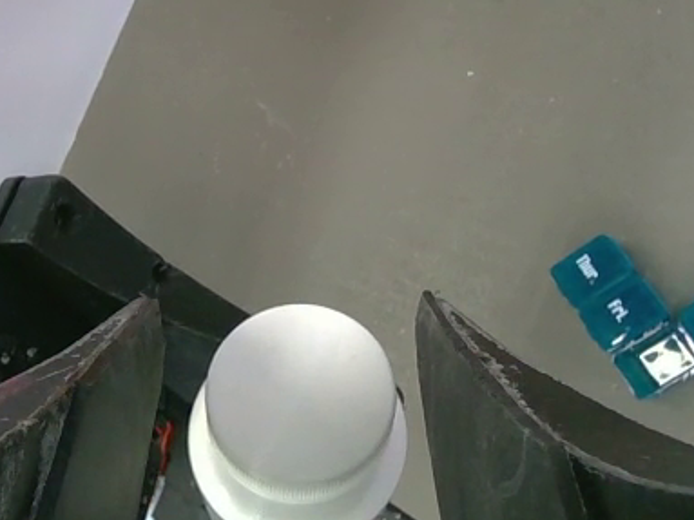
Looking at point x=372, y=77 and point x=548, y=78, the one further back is point x=372, y=77.
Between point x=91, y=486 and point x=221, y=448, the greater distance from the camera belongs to point x=221, y=448.
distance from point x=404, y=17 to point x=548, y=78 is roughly 130 mm
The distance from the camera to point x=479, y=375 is 103 mm.
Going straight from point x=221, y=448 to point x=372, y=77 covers 439 mm.
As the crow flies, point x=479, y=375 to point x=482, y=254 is 371 mm.
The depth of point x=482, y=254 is 467 mm.
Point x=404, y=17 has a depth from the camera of 536 mm.
